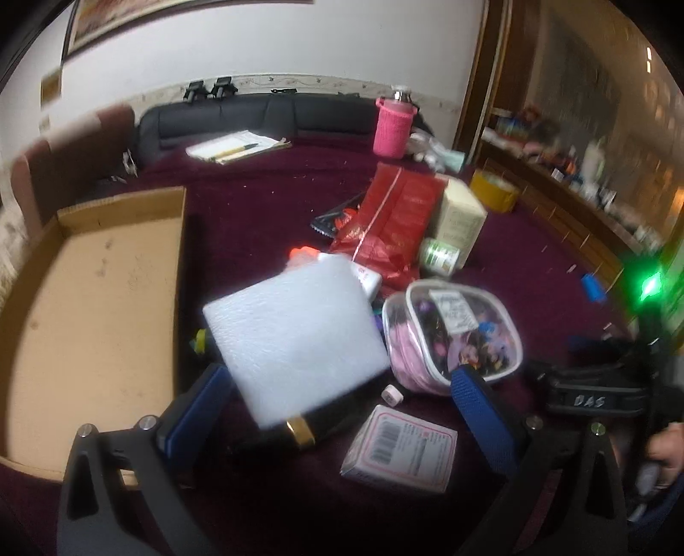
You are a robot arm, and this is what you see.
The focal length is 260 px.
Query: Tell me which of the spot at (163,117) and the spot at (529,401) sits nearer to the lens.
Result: the spot at (529,401)
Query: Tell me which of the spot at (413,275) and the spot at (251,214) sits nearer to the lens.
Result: the spot at (413,275)
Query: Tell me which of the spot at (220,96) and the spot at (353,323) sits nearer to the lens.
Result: the spot at (353,323)
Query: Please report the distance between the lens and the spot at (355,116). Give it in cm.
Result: 131.9 centimeters
